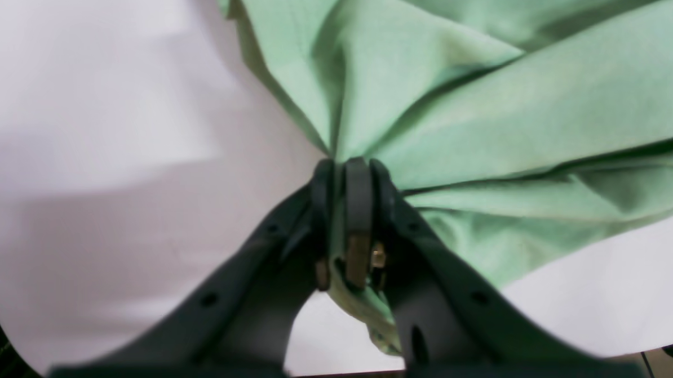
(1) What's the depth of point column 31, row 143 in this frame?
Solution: 195mm
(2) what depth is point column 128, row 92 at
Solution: 175mm
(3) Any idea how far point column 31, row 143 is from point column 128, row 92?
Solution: 80mm
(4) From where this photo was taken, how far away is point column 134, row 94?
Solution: 175mm
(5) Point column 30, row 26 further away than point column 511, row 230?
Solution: yes
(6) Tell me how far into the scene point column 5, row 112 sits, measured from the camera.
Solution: 192mm
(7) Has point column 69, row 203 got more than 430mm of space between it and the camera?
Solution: no
